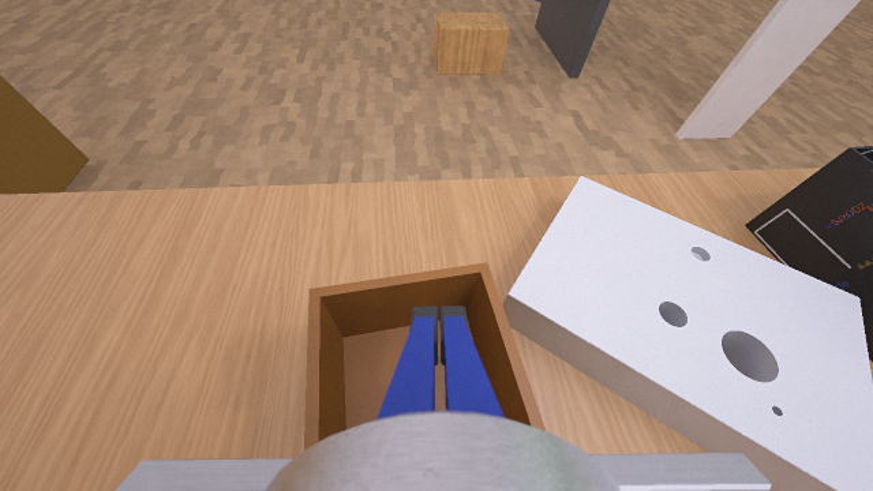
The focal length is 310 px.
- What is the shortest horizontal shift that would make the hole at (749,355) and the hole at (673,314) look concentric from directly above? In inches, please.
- 1.8 inches.
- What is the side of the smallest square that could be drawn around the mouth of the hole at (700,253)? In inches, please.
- 0.5 inches.
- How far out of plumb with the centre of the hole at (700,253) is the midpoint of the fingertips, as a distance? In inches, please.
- 8.9 inches.
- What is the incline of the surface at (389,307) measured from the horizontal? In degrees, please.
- 90°.
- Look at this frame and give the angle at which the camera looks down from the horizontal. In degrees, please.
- 54°.
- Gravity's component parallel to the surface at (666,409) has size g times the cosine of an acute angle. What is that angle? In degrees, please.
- 0°.
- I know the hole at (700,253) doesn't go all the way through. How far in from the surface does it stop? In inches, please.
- 0.3 inches.
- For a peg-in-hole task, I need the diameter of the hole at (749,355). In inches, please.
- 1.3 inches.
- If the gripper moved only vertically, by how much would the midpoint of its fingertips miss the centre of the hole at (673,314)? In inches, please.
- 6.6 inches.
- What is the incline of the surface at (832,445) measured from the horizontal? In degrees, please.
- 0°.
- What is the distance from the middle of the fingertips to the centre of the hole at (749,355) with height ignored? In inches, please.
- 7.9 inches.
